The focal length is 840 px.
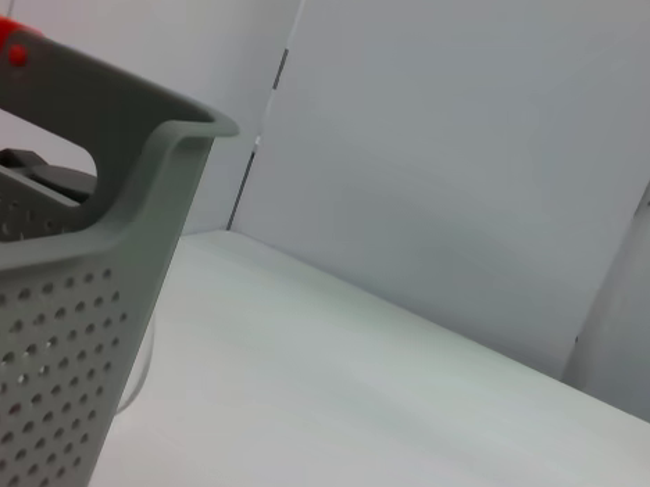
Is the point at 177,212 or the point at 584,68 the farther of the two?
the point at 584,68

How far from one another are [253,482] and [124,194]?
0.772 ft

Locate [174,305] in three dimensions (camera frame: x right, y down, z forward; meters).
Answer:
(-0.117, 0.049, 0.661)

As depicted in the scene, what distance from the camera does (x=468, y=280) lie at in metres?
0.874

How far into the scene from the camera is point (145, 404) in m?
0.496

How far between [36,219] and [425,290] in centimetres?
56.5

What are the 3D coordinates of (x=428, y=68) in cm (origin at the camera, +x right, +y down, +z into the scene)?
(10.5, -17.7, 86.0)

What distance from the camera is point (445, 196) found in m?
0.871

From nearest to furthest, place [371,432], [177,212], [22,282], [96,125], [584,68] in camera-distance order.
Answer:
1. [22,282]
2. [177,212]
3. [96,125]
4. [371,432]
5. [584,68]

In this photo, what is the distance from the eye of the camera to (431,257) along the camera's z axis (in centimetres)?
88.3

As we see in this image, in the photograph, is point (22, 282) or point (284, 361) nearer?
point (22, 282)

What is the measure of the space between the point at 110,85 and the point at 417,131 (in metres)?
0.547

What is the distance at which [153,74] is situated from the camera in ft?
2.346

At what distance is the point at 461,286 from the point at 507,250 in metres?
0.061

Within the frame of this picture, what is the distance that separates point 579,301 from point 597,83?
21.4cm

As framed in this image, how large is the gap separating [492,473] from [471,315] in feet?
1.059

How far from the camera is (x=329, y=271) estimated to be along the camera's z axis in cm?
91.9

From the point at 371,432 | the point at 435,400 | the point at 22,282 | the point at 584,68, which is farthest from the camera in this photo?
the point at 584,68

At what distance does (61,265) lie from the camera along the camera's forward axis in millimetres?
250

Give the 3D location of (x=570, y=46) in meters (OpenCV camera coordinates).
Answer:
(0.236, -0.190, 0.817)

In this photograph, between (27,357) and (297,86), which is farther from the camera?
(297,86)

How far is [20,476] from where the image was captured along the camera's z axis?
0.917 feet

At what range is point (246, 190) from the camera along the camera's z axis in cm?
93.8
